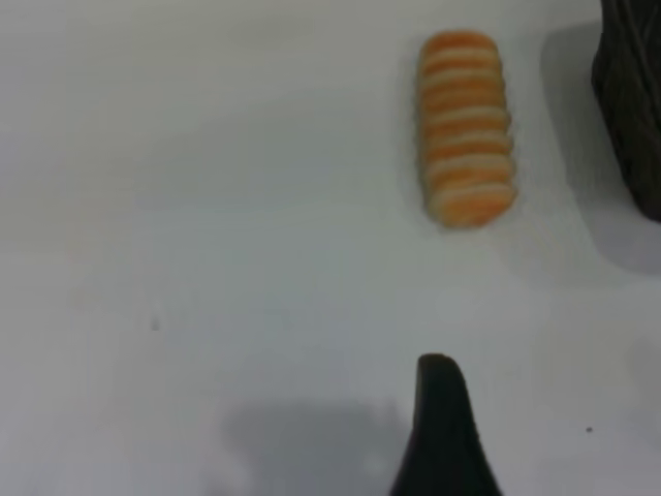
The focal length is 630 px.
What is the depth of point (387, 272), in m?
0.45
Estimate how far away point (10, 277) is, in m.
0.44
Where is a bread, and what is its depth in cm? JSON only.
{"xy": [467, 167], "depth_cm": 42.5}
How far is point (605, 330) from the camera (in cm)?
43.4
